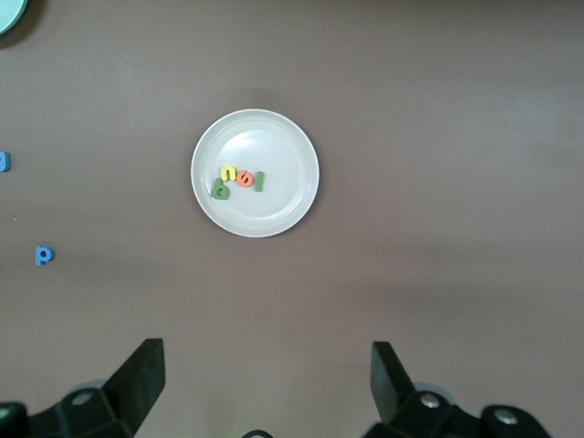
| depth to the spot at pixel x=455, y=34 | 20.9 inches |
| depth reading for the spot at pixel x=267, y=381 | 25.1 inches |
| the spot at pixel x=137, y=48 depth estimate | 21.2 inches |
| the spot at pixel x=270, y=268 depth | 23.6 inches |
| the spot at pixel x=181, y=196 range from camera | 22.9 inches |
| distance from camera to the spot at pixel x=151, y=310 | 24.3 inches |
